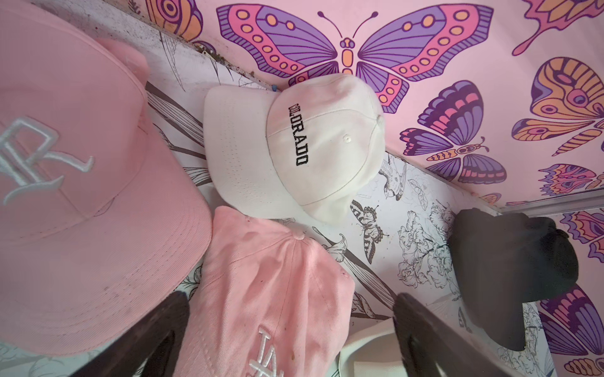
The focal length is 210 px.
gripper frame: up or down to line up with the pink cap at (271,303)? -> Down
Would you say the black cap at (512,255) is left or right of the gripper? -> Right
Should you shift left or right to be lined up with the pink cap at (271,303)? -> Left
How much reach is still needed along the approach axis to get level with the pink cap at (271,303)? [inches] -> Approximately 2.6 inches
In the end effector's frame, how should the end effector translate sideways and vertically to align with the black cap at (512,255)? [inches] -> Right by 14.3 inches, down by 6.6 inches
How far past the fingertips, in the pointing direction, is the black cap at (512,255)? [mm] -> Approximately 197 millimeters
